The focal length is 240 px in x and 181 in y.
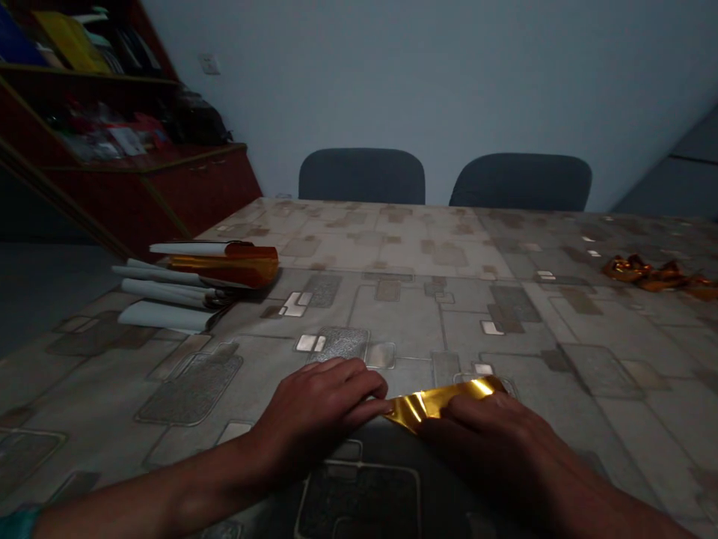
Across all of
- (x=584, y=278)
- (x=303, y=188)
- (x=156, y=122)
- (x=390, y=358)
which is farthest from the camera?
(x=156, y=122)

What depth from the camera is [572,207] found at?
638mm

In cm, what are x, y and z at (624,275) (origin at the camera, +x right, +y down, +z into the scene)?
(46.6, 1.5, 36.8)

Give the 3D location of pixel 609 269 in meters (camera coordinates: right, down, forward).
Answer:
(0.456, -0.001, 0.385)

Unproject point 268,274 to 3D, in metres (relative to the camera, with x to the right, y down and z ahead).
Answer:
(-0.141, 0.009, 0.391)

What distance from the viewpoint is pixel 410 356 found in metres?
0.28

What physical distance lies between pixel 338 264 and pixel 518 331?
1.037 feet

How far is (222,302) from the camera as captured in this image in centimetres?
34.0

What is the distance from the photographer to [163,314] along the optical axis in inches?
13.64

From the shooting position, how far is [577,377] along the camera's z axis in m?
0.25

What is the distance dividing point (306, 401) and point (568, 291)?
1.413ft

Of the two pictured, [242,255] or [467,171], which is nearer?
[242,255]

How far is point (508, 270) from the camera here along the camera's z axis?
410 millimetres

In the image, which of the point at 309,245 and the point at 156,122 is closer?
the point at 309,245

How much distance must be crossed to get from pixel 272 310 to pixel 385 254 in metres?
0.24

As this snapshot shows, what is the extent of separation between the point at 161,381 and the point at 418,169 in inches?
32.95

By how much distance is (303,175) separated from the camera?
0.75 metres

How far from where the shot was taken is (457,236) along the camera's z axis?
0.52 meters

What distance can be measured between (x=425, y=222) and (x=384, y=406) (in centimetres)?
51.4

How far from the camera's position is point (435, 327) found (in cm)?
31.1

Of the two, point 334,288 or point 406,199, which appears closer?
point 334,288

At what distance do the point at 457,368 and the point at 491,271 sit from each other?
24.4cm

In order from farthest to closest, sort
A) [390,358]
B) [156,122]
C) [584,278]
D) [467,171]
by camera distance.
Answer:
1. [156,122]
2. [467,171]
3. [584,278]
4. [390,358]
